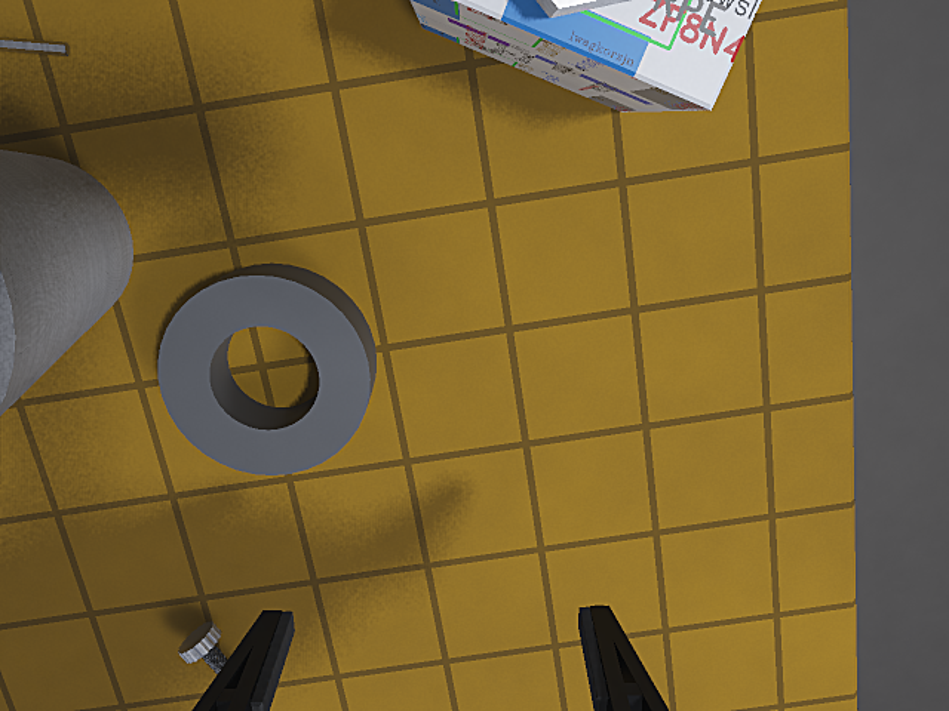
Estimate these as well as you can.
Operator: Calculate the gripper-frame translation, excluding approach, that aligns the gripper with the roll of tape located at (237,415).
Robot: Left 2.5 in; up 0.5 in
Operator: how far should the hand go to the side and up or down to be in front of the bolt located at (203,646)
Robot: Left 3.2 in; down 2.8 in
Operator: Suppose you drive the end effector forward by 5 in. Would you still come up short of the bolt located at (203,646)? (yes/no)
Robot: No
